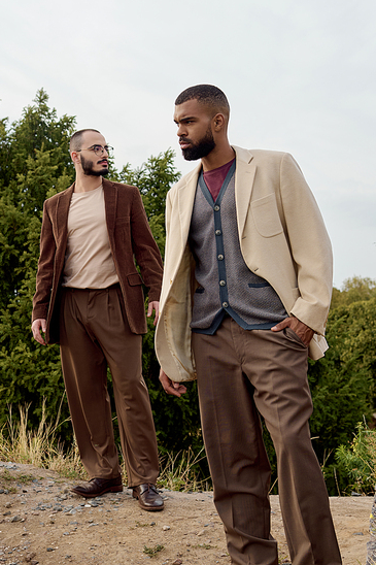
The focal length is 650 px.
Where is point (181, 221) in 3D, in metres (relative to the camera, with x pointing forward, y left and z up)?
(3.12, 0.03, 0.30)

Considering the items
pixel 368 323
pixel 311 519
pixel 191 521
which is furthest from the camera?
pixel 368 323

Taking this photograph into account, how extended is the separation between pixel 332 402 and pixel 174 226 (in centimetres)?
796

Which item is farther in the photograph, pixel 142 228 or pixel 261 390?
pixel 142 228

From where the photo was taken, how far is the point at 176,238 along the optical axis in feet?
10.3

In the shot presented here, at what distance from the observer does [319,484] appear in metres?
2.73

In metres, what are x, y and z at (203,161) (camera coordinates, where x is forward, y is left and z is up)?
(3.16, -0.08, 0.59)

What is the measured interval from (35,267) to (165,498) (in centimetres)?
549

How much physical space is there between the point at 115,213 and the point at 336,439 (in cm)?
720

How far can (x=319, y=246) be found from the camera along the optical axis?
2.84 m

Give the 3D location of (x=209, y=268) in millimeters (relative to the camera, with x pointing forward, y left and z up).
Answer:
(3042, -101, 66)

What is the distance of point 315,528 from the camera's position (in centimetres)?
272

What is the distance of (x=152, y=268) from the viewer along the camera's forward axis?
15.5 ft

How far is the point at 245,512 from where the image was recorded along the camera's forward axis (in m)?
3.06

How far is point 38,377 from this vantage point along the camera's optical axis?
8.86 meters

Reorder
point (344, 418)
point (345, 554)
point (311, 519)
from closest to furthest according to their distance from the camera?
1. point (311, 519)
2. point (345, 554)
3. point (344, 418)

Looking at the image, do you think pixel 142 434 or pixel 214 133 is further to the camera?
pixel 142 434

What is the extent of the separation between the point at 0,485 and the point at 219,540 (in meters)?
1.97

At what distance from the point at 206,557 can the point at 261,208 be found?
7.01ft

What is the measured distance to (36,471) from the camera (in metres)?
5.61

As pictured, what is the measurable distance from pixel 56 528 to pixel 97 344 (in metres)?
1.25

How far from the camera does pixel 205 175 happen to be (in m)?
3.16

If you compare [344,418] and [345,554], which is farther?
[344,418]
